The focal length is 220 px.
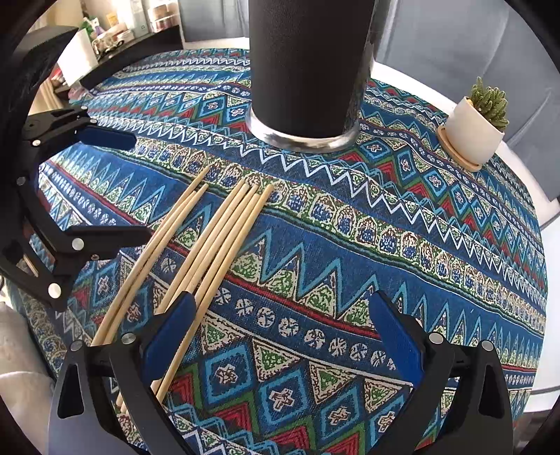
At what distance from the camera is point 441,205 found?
0.159 m

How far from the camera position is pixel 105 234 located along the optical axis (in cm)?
8.9

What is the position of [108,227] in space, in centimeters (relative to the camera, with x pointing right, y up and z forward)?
(-9.4, 0.3, 9.1)

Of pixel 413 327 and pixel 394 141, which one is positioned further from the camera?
pixel 394 141

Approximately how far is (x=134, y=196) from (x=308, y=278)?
6.14 inches

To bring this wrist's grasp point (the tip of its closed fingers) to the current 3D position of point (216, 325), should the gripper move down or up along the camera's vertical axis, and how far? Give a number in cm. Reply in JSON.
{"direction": "down", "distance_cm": 1.8}

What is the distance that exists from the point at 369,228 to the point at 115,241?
0.538 feet

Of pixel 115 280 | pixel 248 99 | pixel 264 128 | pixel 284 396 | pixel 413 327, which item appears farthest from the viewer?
pixel 248 99

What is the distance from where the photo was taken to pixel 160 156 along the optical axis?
0.172 m

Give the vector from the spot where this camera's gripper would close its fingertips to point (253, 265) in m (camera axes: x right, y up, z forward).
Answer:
(-0.017, 0.016, 0.003)

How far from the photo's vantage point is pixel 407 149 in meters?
0.181

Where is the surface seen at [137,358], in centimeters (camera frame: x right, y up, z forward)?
(-5.0, -4.4, 5.4)

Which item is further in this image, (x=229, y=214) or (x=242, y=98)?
(x=242, y=98)

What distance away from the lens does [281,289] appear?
0.126 meters

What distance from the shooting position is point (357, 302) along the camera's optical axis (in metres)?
0.124

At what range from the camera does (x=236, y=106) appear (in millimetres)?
210

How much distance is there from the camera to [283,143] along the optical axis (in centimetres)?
17.6

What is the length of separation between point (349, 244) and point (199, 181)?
0.122 m

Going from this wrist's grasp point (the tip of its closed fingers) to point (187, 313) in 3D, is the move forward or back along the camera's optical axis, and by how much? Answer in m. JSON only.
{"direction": "back", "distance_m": 0.032}

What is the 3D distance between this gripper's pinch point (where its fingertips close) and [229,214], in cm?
6.2

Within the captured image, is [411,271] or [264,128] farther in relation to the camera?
[264,128]

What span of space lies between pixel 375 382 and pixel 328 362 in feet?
0.117

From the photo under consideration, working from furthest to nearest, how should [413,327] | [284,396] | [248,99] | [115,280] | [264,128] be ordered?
[248,99] > [264,128] > [115,280] > [284,396] > [413,327]

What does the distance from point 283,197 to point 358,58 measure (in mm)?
118

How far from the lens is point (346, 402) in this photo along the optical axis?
0.094 m

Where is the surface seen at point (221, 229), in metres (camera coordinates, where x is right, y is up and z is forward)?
(-0.038, 0.002, 0.139)

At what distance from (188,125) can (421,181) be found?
24.1 centimetres
